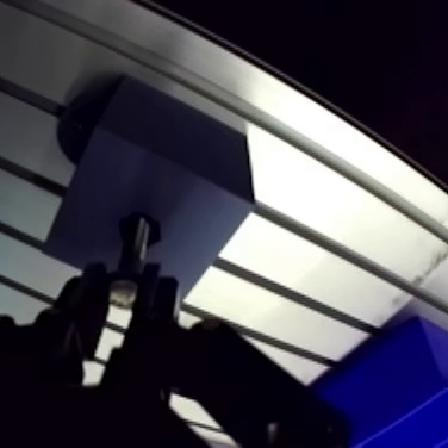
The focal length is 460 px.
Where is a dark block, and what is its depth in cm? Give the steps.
Location: (159, 157)
Endpoints: (76, 166), (252, 205)
Apparent size = √((252 - 76)² + (205 - 166)²) = 180 px
True size ≈ 7.6 cm
Depth = focal length × true size / apparent size = 460 × 7.6 / 180 = 19.4 cm
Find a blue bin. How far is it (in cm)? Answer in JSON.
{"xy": [406, 390], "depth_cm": 30.2}
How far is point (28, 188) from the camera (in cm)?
27.4
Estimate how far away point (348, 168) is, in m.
0.267
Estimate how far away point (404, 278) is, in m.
0.319
